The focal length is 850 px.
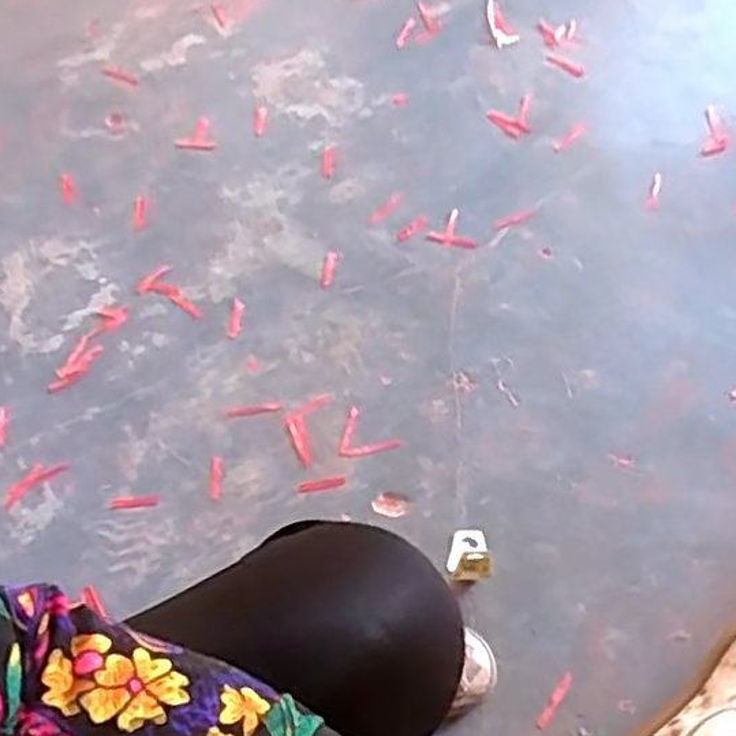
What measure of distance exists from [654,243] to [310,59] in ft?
1.753

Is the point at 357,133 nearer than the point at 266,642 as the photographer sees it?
No

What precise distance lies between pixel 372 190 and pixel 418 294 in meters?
0.176

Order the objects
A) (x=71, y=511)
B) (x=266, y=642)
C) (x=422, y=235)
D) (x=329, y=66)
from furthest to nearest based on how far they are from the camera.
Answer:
(x=329, y=66) → (x=422, y=235) → (x=71, y=511) → (x=266, y=642)

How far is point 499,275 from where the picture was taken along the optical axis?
1.058 m

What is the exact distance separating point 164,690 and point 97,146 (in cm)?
99.9

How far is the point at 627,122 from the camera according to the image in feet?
3.852

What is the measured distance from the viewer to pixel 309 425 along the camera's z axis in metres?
0.946

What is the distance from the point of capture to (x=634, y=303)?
3.418 feet

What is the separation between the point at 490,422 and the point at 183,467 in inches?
13.54

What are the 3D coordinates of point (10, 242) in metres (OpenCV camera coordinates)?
(-0.451, -0.153, 1.086)

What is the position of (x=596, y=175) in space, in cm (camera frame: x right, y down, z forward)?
(29.6, -24.5, 114.2)

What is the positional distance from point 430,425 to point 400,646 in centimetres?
57.6

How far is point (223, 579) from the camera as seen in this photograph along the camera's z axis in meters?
0.389

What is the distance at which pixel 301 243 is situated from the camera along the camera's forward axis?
1.072m

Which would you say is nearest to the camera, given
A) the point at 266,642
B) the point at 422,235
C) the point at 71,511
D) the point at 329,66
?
the point at 266,642

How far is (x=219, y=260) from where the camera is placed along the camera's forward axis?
1054 mm

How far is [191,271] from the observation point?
1.049 meters

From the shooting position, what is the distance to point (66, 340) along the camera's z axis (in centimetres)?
100.9

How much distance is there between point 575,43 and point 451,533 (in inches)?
30.30

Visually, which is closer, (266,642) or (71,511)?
(266,642)

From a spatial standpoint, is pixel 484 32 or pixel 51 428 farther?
pixel 484 32

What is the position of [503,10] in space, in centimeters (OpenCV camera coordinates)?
(19.1, -49.9, 126.8)
